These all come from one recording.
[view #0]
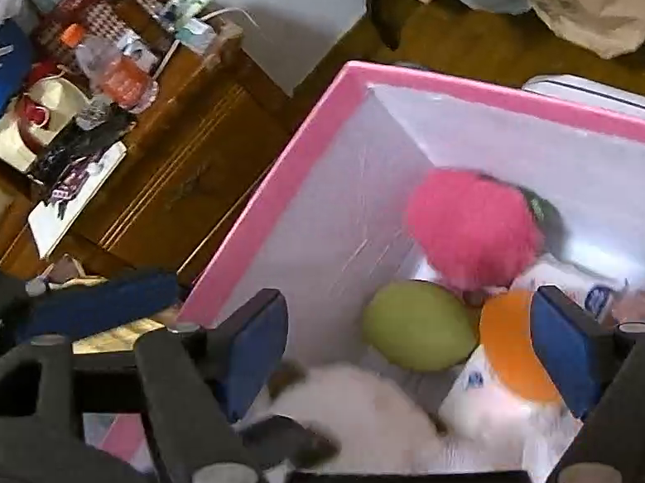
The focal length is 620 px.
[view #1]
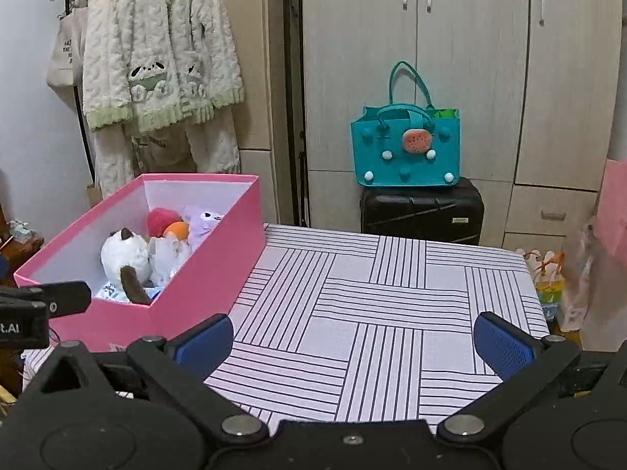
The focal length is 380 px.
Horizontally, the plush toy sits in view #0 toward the right.
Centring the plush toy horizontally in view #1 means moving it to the right.
